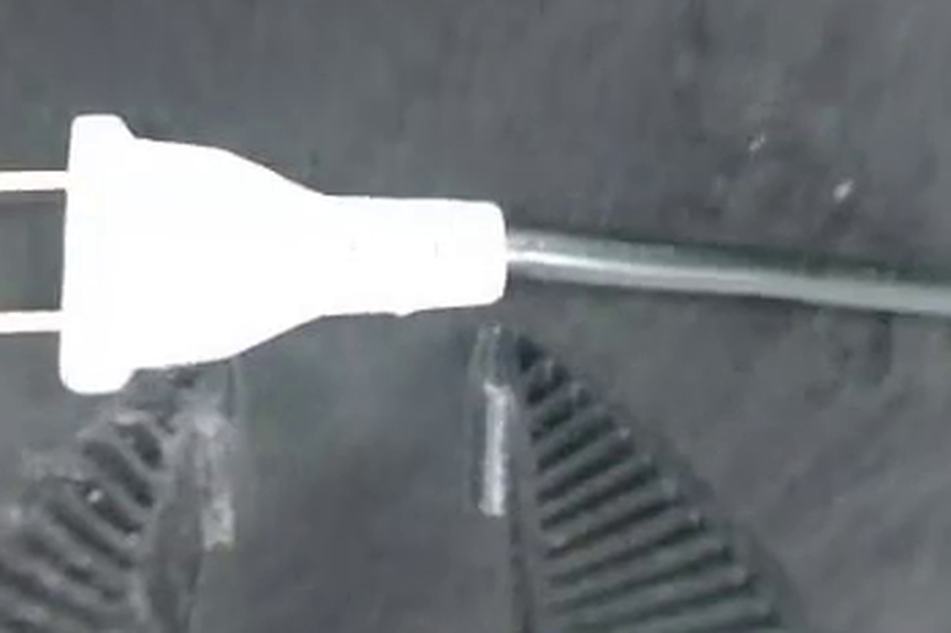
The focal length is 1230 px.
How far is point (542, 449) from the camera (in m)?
0.107
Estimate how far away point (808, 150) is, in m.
0.121
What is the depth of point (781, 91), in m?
0.119
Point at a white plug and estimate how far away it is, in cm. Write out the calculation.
Location: (196, 256)
Endpoints: (175, 364), (224, 149)
Size in pixels = √((224 − 175)² + (364 − 149)²) = 221 px
True size ≈ 2.3 cm
Depth = focal length × true size ÷ size in pixels = 1230 × 2.3 ÷ 221 = 12.8 cm
